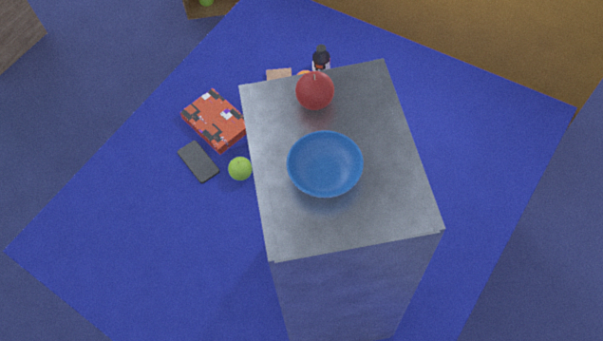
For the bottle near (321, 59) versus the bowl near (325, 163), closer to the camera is the bowl.
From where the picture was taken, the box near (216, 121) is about one hundred fifty-nine centimetres away.
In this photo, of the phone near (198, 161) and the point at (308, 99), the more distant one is the phone near (198, 161).
